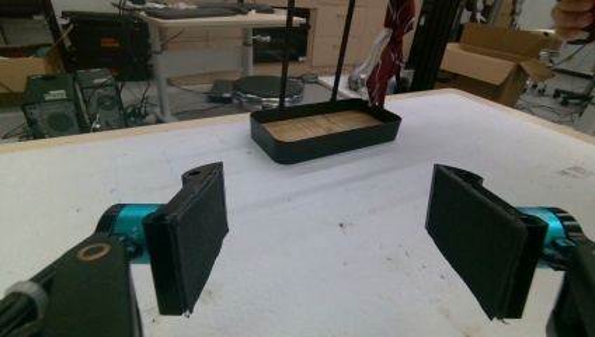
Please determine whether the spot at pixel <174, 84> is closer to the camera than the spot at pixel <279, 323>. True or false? False.
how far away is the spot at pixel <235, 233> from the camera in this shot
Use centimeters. 25.9 cm.
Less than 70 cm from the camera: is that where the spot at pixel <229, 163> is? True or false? True.
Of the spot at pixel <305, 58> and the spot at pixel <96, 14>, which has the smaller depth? The spot at pixel <96, 14>.
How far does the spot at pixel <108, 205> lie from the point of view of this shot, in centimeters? 27.7 cm.
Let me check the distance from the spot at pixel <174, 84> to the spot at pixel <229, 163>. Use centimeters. 252.0 cm.
